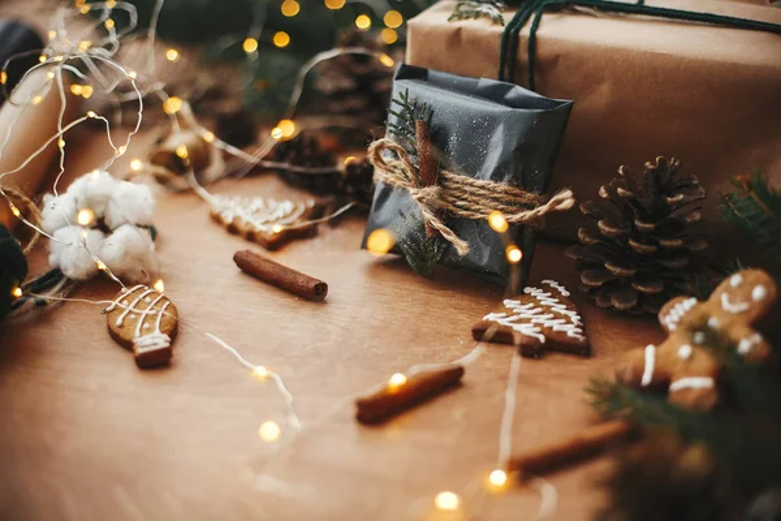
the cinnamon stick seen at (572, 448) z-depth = 52 centimetres.
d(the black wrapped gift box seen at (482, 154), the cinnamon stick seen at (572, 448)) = 18 centimetres.
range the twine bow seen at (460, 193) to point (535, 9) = 13 centimetres.
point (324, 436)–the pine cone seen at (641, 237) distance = 21 centimetres.
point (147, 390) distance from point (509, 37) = 29 centimetres.
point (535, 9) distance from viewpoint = 65 centimetres.
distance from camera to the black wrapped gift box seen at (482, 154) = 61 centimetres.
